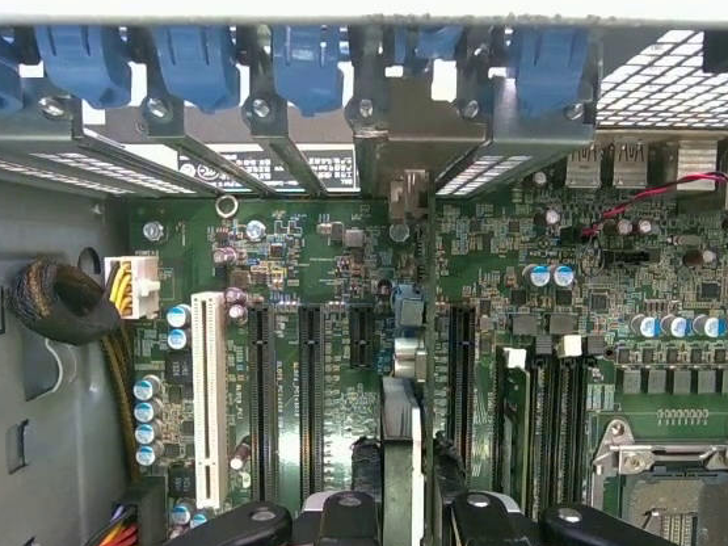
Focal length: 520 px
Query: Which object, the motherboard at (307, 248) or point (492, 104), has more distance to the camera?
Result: The motherboard at (307, 248)
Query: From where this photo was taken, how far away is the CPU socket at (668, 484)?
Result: Approximately 21.2 cm
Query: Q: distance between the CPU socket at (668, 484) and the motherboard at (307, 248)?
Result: Approximately 18.2 cm
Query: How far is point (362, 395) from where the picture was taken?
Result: Approximately 21.3 cm
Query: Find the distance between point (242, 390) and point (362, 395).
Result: Approximately 5.0 cm
